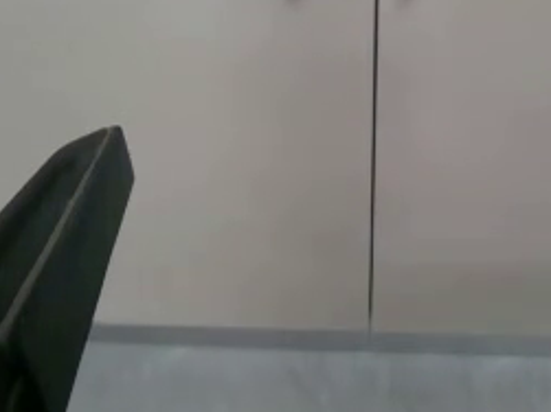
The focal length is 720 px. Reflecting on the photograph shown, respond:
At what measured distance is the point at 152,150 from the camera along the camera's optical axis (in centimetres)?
55.2

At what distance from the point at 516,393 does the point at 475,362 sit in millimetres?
54

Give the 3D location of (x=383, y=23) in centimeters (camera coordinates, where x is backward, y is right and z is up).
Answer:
(-45.1, 7.0, 11.8)

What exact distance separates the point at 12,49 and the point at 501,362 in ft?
1.877

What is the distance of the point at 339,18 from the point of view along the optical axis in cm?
45.3

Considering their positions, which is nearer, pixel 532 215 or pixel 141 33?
pixel 141 33

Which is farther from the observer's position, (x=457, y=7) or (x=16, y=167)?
(x=16, y=167)

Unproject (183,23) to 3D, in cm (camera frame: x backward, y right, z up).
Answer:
(-46.8, -5.9, 12.0)

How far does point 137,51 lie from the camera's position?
19.25 inches

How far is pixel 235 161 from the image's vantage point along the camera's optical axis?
55.1cm

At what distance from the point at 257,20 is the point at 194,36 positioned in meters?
0.045

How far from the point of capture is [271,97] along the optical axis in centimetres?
50.4

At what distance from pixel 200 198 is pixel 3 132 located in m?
0.155

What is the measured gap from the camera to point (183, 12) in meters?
0.463

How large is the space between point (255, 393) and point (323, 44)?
428 mm

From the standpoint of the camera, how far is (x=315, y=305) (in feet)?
2.208

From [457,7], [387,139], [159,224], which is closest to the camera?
[457,7]

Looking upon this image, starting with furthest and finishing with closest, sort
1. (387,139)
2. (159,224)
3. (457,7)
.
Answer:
(159,224) > (387,139) > (457,7)

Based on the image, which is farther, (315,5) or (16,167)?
(16,167)

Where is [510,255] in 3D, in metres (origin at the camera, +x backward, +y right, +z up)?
(-0.597, 0.201, -0.042)

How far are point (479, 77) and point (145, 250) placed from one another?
0.327m

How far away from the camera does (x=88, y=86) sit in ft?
1.686

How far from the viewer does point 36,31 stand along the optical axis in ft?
1.597
